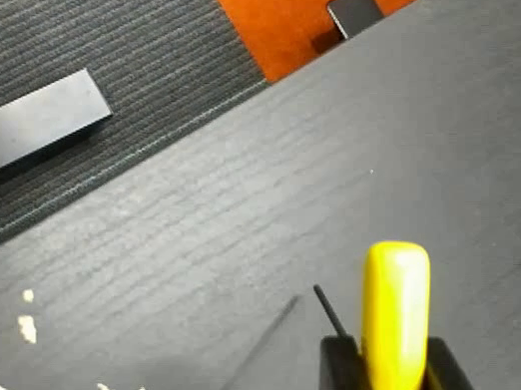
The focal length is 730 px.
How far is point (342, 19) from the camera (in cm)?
115.5
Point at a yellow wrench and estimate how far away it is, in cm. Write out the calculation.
Position in the image: (397, 294)
Edge pixels: (362, 354), (426, 357)
Apparent size = √((426 − 362)² + (357 − 354)²) = 64 px
Physical size ≈ 1.3 cm
Distance from the camera = focal length × physical size ÷ apparent size = 730 × 1.3 ÷ 64 = 14.8 cm
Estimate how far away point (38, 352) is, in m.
0.23
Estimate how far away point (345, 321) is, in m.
0.27
